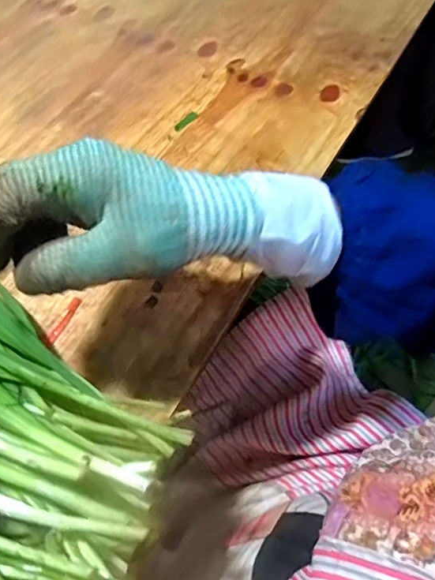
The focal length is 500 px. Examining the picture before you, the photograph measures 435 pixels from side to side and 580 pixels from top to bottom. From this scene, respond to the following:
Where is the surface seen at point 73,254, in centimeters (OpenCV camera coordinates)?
(-6.7, -1.6, 22.3)

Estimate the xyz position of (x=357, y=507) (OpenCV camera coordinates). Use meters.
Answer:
(0.069, 0.109, 0.257)

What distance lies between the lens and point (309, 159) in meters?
0.438

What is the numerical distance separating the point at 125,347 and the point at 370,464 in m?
0.165

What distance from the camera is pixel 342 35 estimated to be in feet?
1.759

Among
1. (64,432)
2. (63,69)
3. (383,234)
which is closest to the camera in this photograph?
(64,432)

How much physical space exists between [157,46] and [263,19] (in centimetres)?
12.7

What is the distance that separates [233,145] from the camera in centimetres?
43.6

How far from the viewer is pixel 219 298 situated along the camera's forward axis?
0.357 meters

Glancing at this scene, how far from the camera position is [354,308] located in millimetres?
301

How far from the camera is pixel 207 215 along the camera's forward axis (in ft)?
0.807

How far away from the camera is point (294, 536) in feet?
1.025

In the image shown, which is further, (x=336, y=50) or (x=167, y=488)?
(x=336, y=50)

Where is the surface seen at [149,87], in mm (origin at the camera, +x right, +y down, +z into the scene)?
(-66, -195, 471)

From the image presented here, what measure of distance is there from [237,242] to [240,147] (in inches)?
7.78

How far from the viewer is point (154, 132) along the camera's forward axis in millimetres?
439

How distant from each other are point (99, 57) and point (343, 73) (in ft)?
0.801

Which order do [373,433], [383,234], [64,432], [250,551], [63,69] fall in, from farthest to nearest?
[63,69]
[373,433]
[250,551]
[383,234]
[64,432]

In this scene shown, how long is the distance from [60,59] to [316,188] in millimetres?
351

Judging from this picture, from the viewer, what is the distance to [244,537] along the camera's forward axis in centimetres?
34.4

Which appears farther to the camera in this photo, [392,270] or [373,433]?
[373,433]

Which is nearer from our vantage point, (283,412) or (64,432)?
(64,432)

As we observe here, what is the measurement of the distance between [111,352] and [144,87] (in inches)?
10.86
